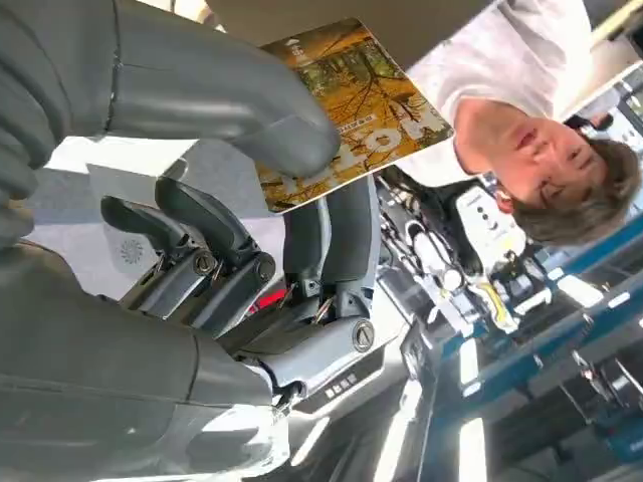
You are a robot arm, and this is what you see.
depth order the surface at (572, 450) vs the surface at (519, 288) - farther: the surface at (572, 450)
the surface at (623, 430) observed depth: 1.79 m
lens-to-surface at (621, 391) distance: 1.82 m
the surface at (512, 241) distance from lens: 1.93 m
the surface at (435, 410) camera distance: 4.15 m
est. distance the surface at (51, 223) to the surface at (519, 288): 2.18 m
depth at the surface at (51, 223): 2.01 m
